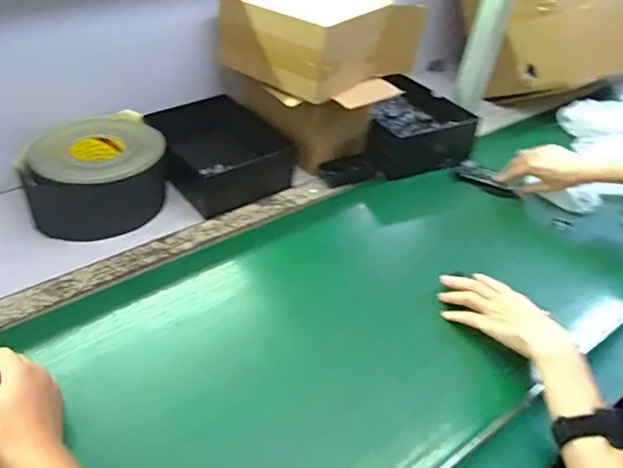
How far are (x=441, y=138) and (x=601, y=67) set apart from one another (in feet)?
1.416

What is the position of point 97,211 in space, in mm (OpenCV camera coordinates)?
(-316, -33, 721)

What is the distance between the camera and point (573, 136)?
1.147 meters

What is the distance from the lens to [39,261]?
69.5 centimetres

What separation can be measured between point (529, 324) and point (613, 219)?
1.327 feet

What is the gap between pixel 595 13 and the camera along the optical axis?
3.512ft

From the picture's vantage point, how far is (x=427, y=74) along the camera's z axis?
55.14 inches

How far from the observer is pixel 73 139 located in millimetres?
759

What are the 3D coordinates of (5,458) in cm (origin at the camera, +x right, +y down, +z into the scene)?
(-26.6, 19.3, 44.0)

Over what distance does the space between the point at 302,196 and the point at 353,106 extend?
0.566 feet

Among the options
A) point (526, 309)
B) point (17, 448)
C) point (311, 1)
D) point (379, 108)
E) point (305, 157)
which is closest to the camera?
point (17, 448)

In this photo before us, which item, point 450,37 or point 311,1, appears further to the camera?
point 450,37

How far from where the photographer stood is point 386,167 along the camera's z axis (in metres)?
0.959

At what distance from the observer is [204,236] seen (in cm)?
77.7

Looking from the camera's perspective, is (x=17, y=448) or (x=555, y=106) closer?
(x=17, y=448)

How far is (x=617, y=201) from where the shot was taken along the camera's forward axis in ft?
3.297

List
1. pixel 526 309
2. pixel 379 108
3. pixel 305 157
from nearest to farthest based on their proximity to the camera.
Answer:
pixel 526 309
pixel 305 157
pixel 379 108

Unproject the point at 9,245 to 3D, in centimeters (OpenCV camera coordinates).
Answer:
(-41.3, 1.7, 66.1)

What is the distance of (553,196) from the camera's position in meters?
0.971

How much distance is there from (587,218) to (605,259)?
0.095 metres

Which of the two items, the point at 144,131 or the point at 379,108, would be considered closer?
the point at 144,131

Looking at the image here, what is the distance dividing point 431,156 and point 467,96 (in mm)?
157

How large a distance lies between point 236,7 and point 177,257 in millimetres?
405
